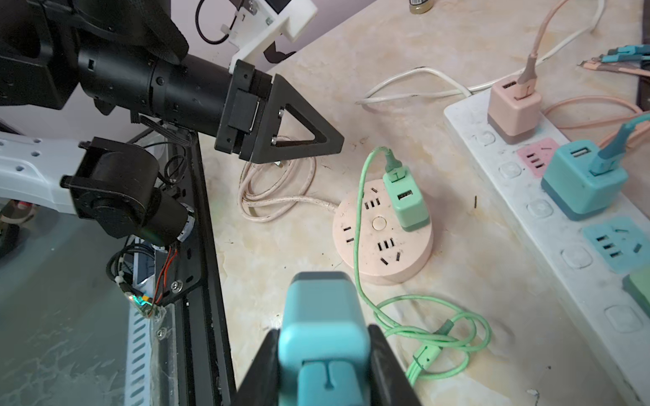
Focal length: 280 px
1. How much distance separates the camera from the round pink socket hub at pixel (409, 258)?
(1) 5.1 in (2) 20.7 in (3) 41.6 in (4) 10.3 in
4
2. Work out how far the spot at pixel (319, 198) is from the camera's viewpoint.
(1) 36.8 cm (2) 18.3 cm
1
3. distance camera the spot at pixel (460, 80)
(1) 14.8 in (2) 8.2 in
1
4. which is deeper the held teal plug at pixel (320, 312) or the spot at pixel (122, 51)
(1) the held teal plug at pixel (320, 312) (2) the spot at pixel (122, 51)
2
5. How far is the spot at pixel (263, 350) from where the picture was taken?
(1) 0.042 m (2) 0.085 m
2
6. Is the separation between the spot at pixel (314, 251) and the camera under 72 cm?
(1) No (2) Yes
2
